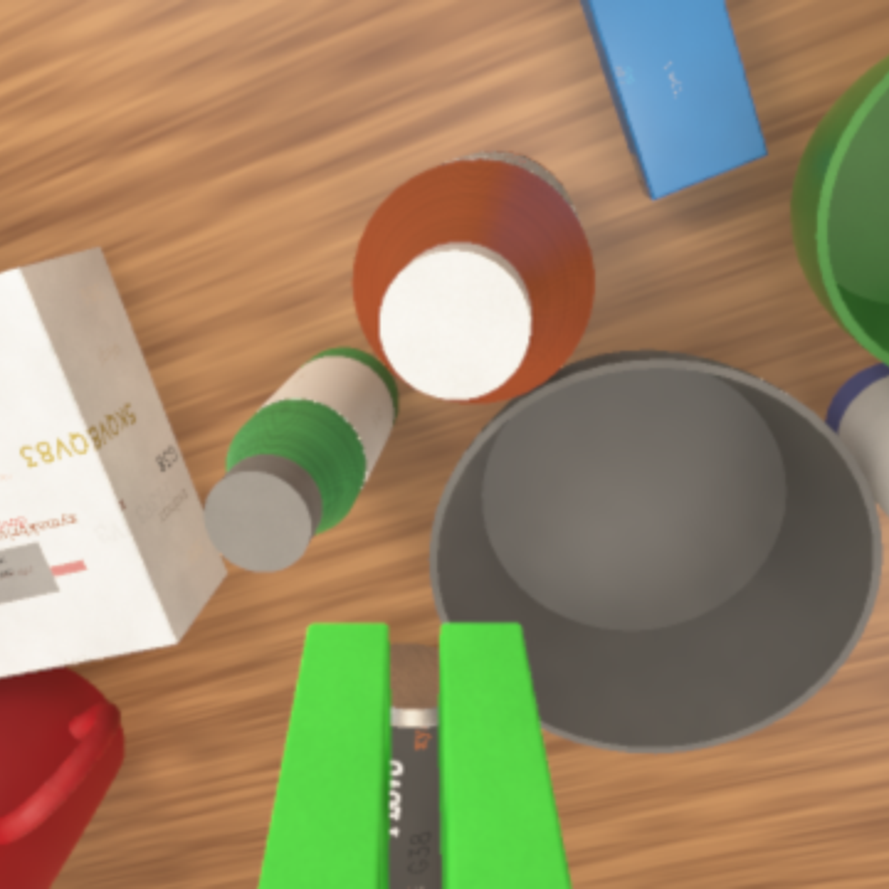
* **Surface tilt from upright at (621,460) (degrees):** 90°
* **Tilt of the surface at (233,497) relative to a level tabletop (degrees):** 0°
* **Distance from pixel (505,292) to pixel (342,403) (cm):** 11.7 centimeters
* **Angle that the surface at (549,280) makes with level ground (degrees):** 60°
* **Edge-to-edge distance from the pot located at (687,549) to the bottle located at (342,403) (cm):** 2.5 centimeters
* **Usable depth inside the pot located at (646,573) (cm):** 5.8 centimeters
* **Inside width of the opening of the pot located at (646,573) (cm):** 13.8 centimeters
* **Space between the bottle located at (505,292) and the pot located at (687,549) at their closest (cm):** 1.2 centimeters
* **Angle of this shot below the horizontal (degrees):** 69°
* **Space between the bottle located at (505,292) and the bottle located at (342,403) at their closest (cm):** 3.3 centimeters
